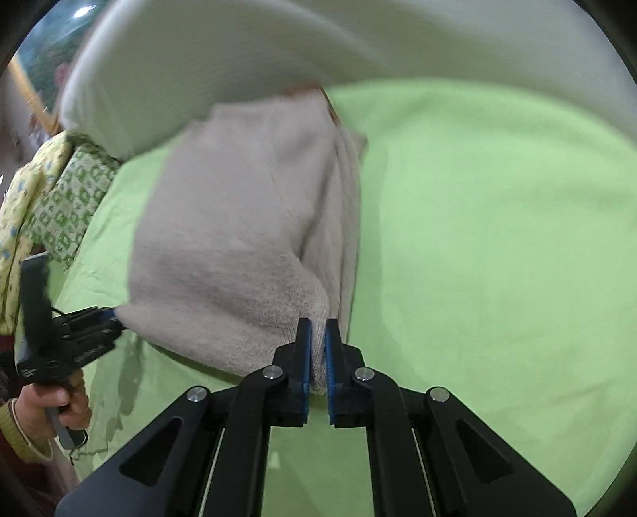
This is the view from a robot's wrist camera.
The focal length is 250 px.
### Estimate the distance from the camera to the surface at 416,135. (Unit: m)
Approximately 0.216 m.

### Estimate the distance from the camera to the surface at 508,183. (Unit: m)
Approximately 0.173 m.

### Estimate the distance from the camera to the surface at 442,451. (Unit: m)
Approximately 0.043 m.

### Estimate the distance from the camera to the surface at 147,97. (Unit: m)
Approximately 0.266 m.

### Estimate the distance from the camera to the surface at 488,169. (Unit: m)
Approximately 0.183 m.

